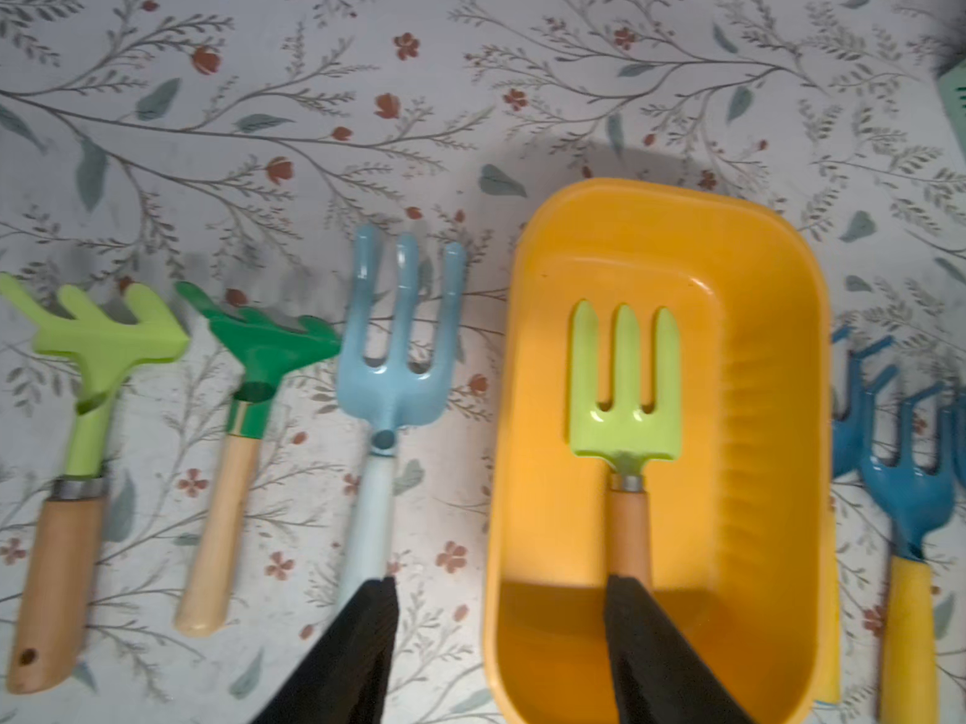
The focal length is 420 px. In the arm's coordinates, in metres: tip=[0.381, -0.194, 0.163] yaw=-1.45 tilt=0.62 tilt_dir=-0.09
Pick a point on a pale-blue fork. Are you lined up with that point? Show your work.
Pale-blue fork: pixel (400, 353)
Going straight down, the gripper lands at: (456, 493)
Gap right in the image: about -0.033 m
Gap up in the image: about 0.075 m
Image right, in the arm's axes = (cos(yaw), sin(yaw)) = (cos(-1.45), sin(-1.45)) = (0.121, -0.993)
Image up, in the arm's axes = (-sin(yaw), cos(yaw)) = (0.993, 0.121)
Move = gap right * image right + gap up * image up = -0.033 * (0.121, -0.993) + 0.075 * (0.993, 0.121) = (0.070, 0.042) m
Goal = tip + move = (0.381, -0.194) + (0.070, 0.042) = (0.451, -0.152) m
Distance to move = sqrt(0.070^2 + 0.042^2) = 0.082 m
Lined up (within 0.02 m)? 0.082 >= 0.02, so no
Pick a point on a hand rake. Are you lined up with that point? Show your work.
Hand rake: pixel (624, 379)
Going straight down, the gripper lands at: (456, 493)
Gap right in the image: about 0.099 m
Gap up in the image: about 0.062 m
Image right, in the arm's axes = (cos(yaw), sin(yaw)) = (cos(-1.45), sin(-1.45)) = (0.121, -0.993)
Image up, in the arm's axes = (-sin(yaw), cos(yaw)) = (0.993, 0.121)
Move = gap right * image right + gap up * image up = 0.099 * (0.121, -0.993) + 0.062 * (0.993, 0.121) = (0.074, -0.091) m
Goal = tip + move = (0.381, -0.194) + (0.074, -0.091) = (0.455, -0.285) m
Distance to move = sqrt(0.074^2 + (-0.091)^2) = 0.117 m
Lined up (within 0.02 m)? 0.117 >= 0.02, so no
